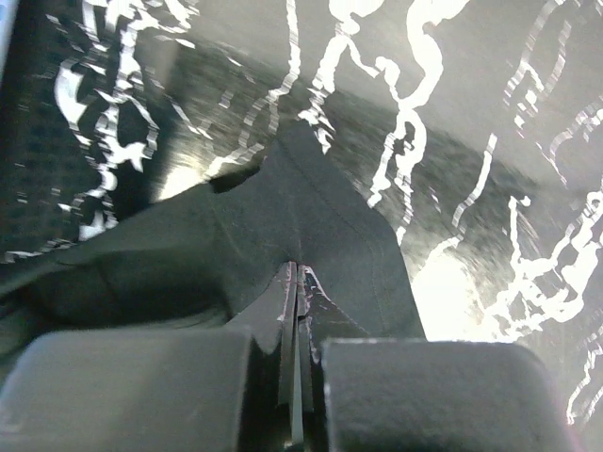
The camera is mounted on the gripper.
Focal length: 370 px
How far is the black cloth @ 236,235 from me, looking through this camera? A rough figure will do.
Close to 0.21 meters.
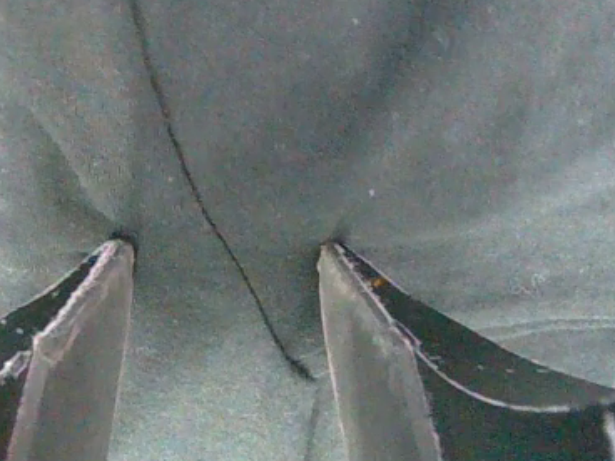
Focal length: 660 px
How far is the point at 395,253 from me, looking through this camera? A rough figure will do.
Close to 0.15 meters.
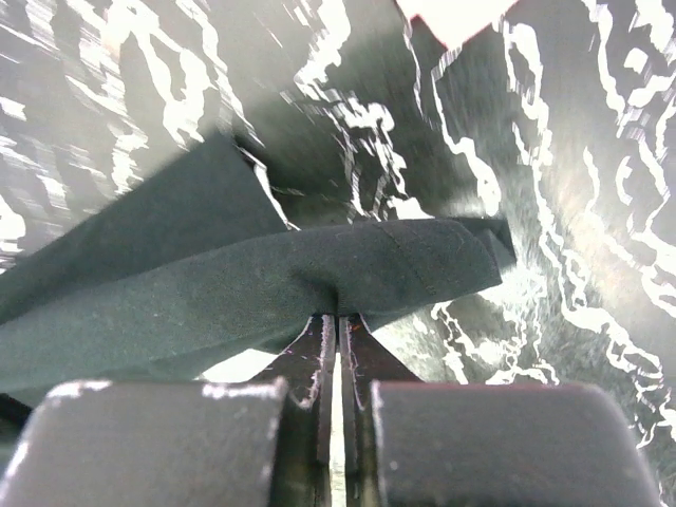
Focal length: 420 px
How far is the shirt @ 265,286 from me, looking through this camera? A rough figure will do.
Close to 0.20 meters.
